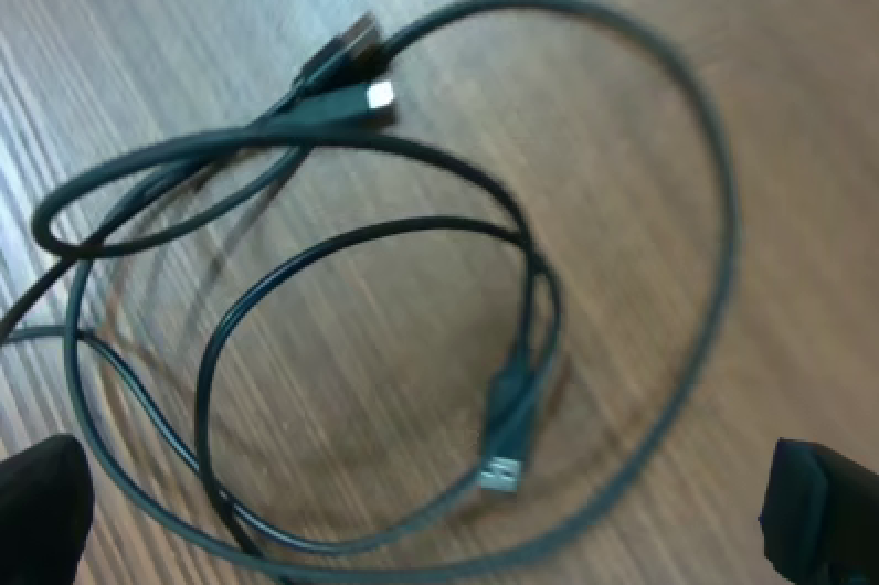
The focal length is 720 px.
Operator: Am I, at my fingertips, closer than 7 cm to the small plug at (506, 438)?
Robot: nope
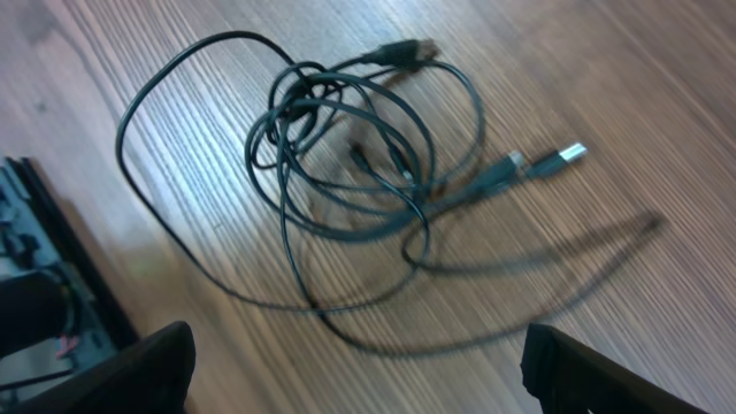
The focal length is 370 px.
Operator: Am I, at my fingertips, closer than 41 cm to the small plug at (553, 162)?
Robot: yep
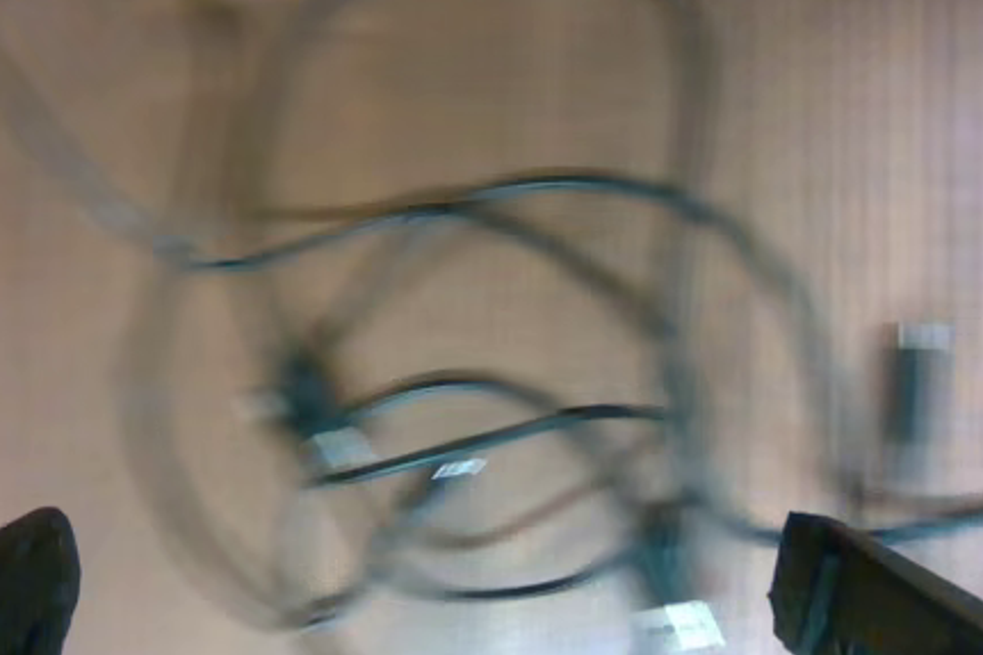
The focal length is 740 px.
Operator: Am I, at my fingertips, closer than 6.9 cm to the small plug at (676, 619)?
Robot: nope
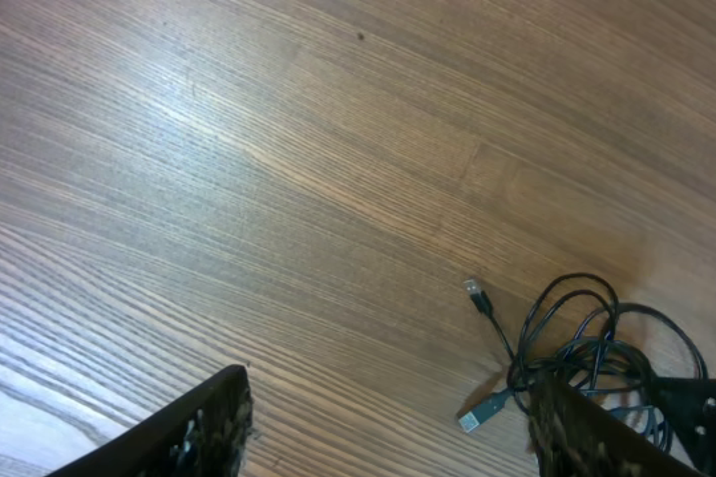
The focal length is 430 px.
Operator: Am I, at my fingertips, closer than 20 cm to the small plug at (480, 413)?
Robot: nope
